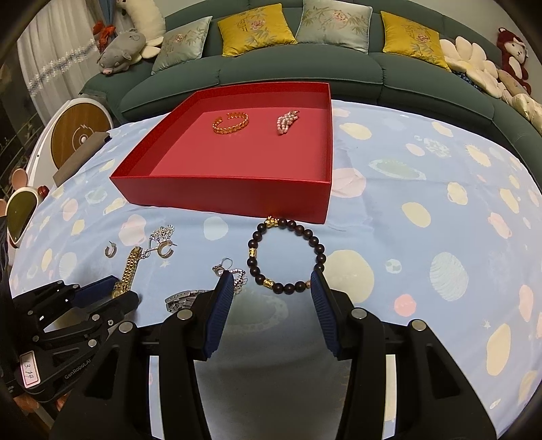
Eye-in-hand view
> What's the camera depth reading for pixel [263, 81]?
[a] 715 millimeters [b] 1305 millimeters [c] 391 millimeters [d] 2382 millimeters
a
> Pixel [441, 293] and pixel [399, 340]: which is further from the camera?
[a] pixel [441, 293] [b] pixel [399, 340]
a
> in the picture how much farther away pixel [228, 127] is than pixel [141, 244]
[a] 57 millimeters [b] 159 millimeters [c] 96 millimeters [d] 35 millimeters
c
